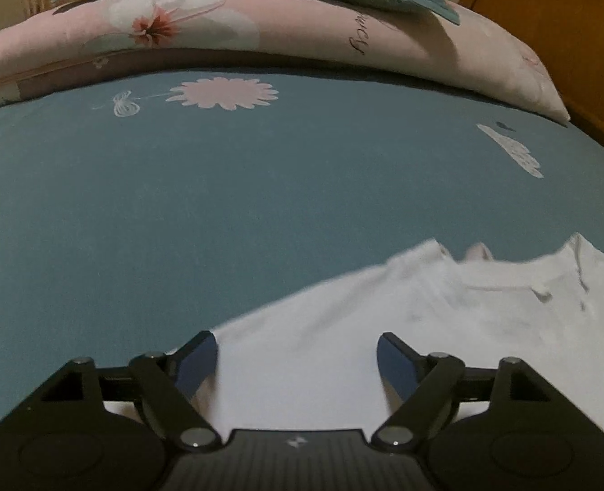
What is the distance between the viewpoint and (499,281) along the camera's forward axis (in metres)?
0.191

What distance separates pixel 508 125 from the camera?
467mm

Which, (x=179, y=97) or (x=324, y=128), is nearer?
(x=324, y=128)

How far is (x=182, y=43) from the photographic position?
0.450 metres

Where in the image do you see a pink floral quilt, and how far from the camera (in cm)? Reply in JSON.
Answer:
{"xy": [300, 30], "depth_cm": 45.7}

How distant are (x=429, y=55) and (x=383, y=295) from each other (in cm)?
52.5

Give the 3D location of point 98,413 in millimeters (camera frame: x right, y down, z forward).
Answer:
(-47, 38, 59)

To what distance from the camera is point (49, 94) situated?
449 millimetres

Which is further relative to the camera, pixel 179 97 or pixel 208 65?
pixel 208 65

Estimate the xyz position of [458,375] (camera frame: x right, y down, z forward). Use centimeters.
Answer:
(4.7, 3.8, 8.8)

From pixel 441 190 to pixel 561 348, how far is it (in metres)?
0.167

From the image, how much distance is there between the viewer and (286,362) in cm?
14.5

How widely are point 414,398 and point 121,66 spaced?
2.084 feet

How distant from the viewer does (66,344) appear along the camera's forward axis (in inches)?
5.36

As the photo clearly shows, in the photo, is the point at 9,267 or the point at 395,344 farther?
the point at 9,267

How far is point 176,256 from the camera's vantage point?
19.0 cm

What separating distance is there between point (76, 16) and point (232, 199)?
1.700 ft

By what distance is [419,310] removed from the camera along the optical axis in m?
0.169

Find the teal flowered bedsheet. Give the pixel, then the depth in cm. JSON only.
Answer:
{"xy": [164, 179], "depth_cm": 24.8}
